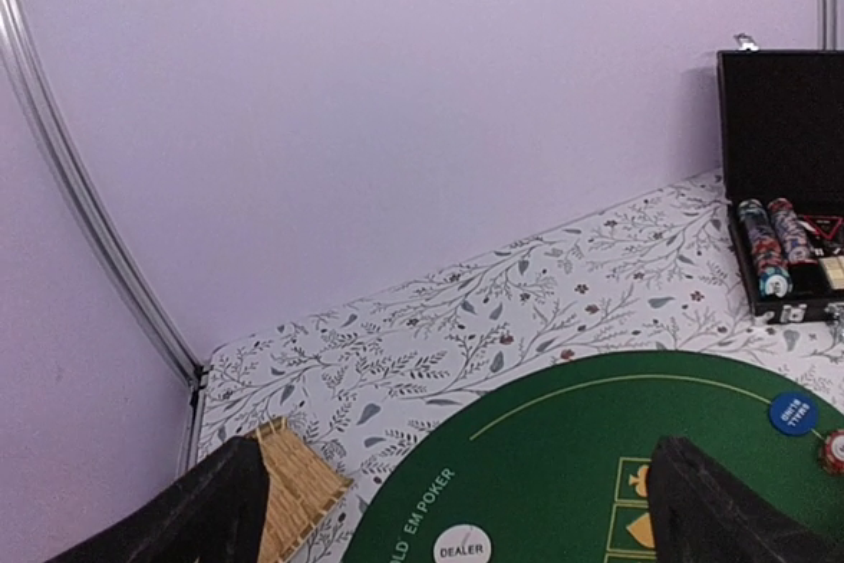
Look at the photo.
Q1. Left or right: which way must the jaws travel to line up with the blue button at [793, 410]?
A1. Right, that's it.

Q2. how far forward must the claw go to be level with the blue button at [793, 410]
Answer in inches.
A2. 7.1 inches or so.

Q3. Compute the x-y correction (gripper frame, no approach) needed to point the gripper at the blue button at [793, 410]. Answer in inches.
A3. It's 12.1 inches right and 8.6 inches down.

